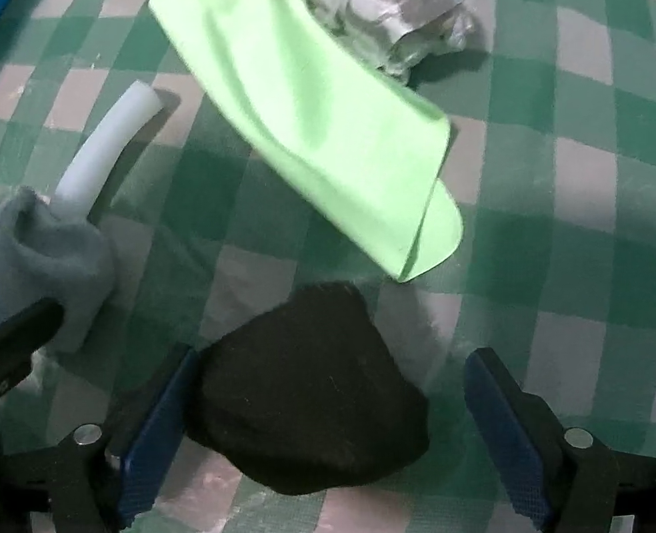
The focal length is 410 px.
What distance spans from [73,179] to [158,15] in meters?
0.091

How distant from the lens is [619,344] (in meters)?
0.121

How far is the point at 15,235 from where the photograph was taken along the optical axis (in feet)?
0.371

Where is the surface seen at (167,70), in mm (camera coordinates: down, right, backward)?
(-89, -74, -162)

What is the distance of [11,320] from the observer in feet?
0.331

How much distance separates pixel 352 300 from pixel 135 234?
9.3cm

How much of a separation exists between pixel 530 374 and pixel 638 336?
4.8 cm

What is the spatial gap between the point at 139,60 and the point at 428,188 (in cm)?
14.7

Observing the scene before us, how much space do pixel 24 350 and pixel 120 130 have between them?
0.096 meters

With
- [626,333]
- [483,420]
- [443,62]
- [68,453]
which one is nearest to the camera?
[68,453]

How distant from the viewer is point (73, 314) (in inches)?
5.09

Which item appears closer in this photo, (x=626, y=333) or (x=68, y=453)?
(x=68, y=453)

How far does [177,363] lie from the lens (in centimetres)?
9.9

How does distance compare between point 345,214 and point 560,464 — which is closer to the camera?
point 560,464

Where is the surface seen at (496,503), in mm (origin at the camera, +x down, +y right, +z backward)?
(81, 57, -115)

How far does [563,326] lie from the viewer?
0.126 metres

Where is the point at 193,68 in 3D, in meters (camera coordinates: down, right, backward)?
(-0.085, -0.059, -0.157)

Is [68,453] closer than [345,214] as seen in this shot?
Yes

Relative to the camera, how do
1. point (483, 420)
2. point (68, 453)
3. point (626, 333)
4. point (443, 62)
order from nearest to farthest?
1. point (68, 453)
2. point (483, 420)
3. point (626, 333)
4. point (443, 62)

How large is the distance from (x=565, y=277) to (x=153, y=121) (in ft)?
0.577

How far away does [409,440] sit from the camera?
0.350 ft

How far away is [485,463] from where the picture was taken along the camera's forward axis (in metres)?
0.119

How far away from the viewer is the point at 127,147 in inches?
6.24
